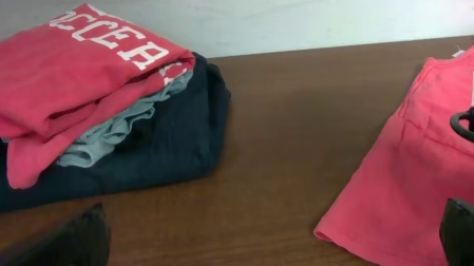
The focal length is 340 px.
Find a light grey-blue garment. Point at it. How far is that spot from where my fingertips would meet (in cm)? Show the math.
Where the fingertips would meet: at (274, 218), depth ≈ 9.5 cm
Light grey-blue garment: at (92, 147), depth ≈ 31.5 cm
Forward = object depth - fingertip depth = 31.5 - 9.5 = 22.0 cm
Right of the fingertips ≈ -17.0 cm
Down from the fingertips ≈ 1.3 cm
Straight-line distance = sqrt(forward^2 + right^2 + down^2) = sqrt(22.0^2 + (-17.0)^2 + 1.3^2) = 27.8 cm
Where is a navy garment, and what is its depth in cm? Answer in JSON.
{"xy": [167, 153], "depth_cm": 33.6}
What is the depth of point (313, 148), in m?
0.387
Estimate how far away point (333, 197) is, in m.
0.322
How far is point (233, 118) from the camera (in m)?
0.448
